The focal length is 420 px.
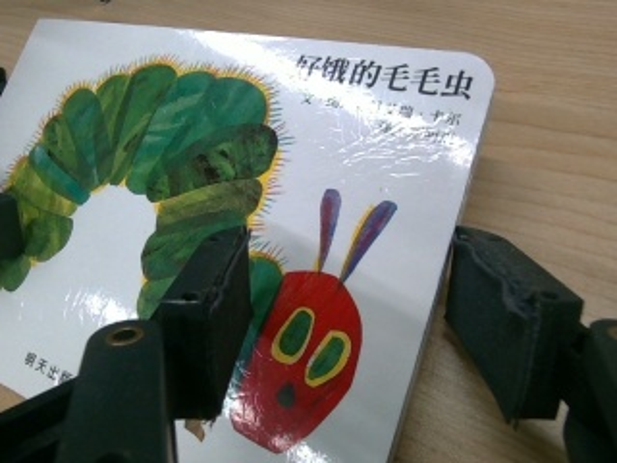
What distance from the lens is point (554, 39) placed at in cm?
14.8

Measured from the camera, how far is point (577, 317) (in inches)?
2.55

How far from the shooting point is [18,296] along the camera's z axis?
0.429 ft

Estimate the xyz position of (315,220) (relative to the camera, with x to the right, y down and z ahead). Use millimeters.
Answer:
(2, -2, 95)

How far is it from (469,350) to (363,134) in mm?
52

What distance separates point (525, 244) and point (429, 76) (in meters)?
0.057

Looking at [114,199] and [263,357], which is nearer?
[263,357]

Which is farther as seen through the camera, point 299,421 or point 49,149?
point 49,149

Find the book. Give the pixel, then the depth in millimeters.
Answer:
(226, 174), 106 millimeters

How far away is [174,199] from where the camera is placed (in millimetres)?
111

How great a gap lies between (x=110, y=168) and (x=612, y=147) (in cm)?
15.0

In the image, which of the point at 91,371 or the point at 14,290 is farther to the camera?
the point at 14,290

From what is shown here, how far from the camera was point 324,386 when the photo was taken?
85 millimetres

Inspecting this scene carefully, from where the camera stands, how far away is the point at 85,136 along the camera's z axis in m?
0.138

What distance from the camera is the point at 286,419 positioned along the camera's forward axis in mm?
85

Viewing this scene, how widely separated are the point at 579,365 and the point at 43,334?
13.2 centimetres

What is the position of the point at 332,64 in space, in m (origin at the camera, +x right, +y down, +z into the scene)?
(0.006, -0.041, 0.103)

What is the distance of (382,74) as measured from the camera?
0.098 m
